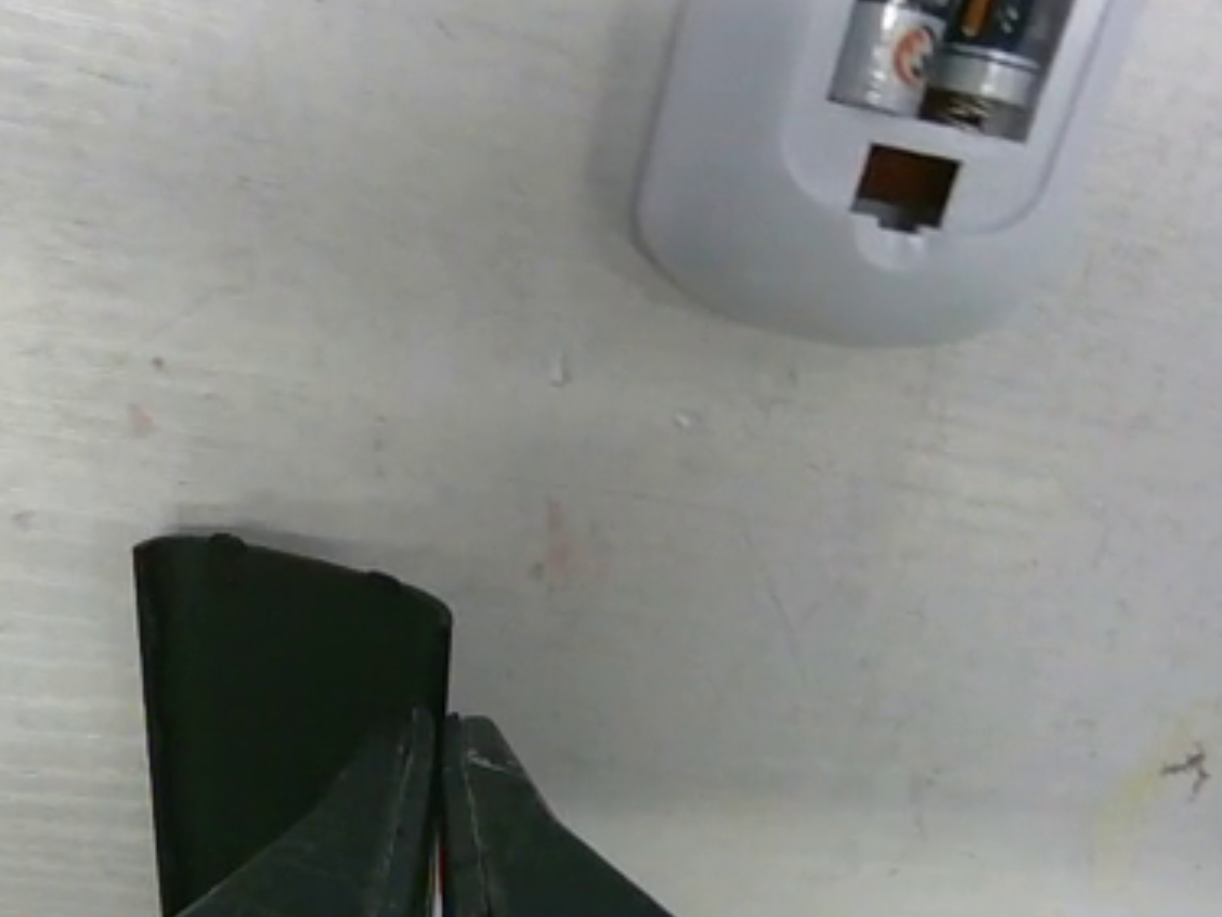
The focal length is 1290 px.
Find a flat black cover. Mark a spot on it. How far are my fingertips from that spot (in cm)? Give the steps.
Where the fingertips would meet: at (432, 742), depth ≈ 14.9 cm
Flat black cover: at (277, 677), depth ≈ 16.4 cm
Ahead = object depth − fingertip depth = 16.4 − 14.9 = 1.5 cm
Right of the fingertips ≈ -2.0 cm
Down from the fingertips ≈ -0.6 cm
Straight-line distance = √(ahead² + right² + down²) = √(1.5² + (-2.0)² + (-0.6)²) = 2.6 cm
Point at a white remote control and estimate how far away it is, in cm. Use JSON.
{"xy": [856, 164], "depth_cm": 12.7}
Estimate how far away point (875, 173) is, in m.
0.13
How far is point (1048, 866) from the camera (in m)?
0.19
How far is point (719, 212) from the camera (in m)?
0.13
